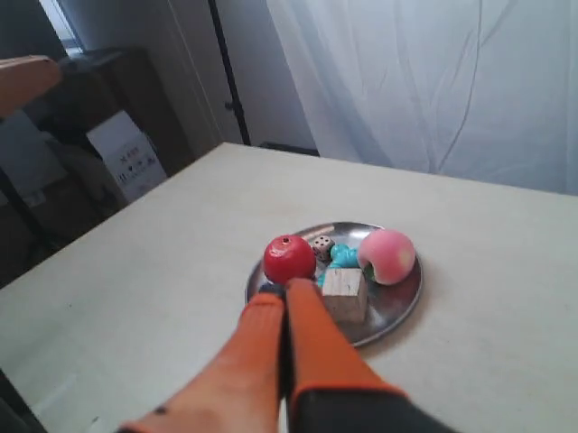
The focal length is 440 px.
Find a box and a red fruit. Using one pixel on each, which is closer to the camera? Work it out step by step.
Box: at (127, 158), depth ~ 182.3 cm
Red fruit: at (289, 258), depth ~ 65.1 cm
Comparison: 65.1 < 182.3
Closer: red fruit
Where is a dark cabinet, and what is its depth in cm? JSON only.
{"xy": [136, 100], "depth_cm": 192.7}
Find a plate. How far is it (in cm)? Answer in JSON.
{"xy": [397, 308], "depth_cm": 59.2}
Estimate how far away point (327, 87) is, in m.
1.117
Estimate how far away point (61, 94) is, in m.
1.689
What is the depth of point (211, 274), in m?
0.772
